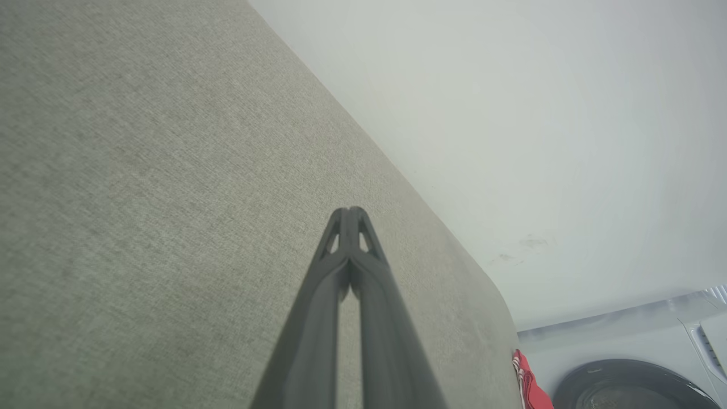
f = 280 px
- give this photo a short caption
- closed gripper over a plain grey-beige surface
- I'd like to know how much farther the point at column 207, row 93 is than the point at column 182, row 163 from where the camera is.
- around 44mm
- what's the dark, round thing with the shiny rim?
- looks like a black pan or dish
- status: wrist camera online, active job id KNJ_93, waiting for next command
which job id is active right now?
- KNJ_93
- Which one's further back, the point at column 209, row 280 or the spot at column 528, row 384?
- the spot at column 528, row 384
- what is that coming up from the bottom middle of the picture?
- it's a pair of grey gripper fingers with their tips together.
